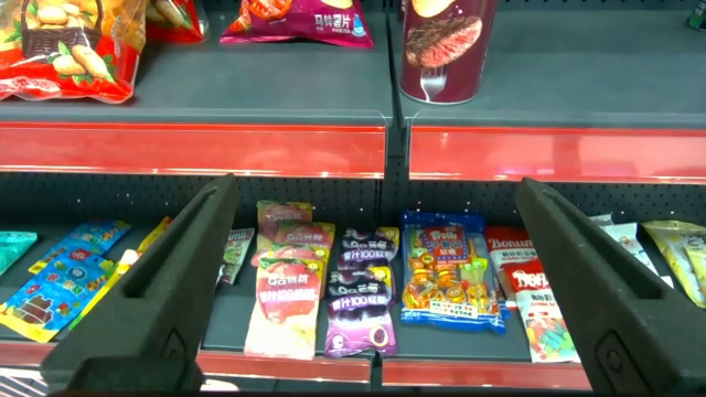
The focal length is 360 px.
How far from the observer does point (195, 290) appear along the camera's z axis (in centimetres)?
8.8

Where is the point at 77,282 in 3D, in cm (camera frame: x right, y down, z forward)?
(-52.2, 14.8, 67.7)

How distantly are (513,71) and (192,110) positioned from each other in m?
0.279

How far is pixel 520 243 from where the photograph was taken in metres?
0.682

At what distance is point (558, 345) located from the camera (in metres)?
0.546

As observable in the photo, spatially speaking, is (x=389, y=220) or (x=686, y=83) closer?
(x=686, y=83)

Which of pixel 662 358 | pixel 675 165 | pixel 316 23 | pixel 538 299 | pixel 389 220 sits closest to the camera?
pixel 662 358

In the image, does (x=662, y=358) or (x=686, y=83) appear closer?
(x=662, y=358)

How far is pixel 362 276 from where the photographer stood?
0.639m

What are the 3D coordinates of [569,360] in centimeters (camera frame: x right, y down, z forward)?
(32.3, 23.2, 53.6)

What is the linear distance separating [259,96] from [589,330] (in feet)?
0.908

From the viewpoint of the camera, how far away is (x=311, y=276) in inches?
24.08

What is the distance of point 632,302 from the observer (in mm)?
77

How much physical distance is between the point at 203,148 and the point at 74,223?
2.243ft

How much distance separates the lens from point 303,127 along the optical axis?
0.875 ft

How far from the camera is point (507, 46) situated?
374 millimetres

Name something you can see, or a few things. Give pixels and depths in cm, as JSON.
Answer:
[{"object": "purple can", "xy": [448, 50], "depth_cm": 25.8}]

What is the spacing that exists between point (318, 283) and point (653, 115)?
0.485m
